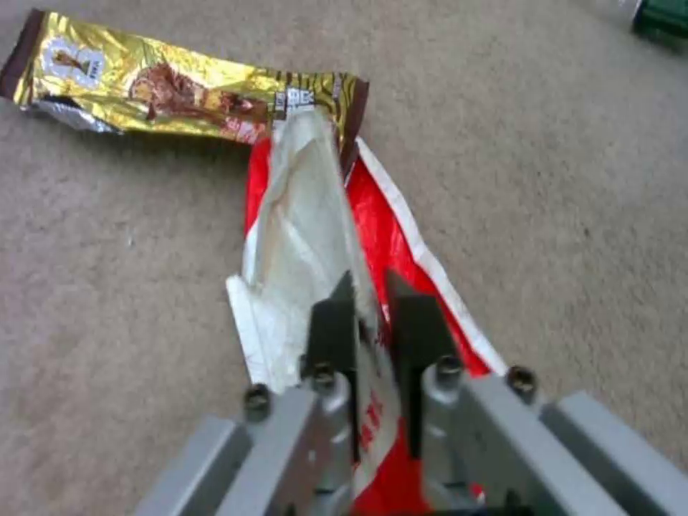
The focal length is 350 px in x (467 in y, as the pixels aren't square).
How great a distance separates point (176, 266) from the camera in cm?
16.8

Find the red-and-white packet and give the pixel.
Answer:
(315,244)

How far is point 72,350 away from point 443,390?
0.149 meters

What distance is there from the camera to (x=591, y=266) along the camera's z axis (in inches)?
7.61

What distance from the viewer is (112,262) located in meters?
0.165

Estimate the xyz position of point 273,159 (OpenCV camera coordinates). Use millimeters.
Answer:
(-31, -31, 156)

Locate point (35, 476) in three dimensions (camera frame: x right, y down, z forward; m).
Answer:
(-0.109, 0.059, 0.124)

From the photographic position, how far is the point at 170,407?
138mm

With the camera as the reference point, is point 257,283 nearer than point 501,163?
Yes

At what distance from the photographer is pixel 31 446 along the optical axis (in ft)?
0.419

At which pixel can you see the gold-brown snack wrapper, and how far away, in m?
[180, 86], 0.209 m

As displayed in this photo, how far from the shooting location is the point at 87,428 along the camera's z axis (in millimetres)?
132

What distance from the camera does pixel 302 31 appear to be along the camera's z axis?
27.4cm

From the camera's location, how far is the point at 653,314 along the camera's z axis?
0.182 metres

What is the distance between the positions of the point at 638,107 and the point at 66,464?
1.274 ft

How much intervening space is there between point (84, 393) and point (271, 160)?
4.05 inches

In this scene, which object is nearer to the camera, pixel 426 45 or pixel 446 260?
pixel 446 260

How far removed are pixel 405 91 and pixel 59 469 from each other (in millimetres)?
241

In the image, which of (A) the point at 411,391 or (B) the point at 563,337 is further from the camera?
(B) the point at 563,337
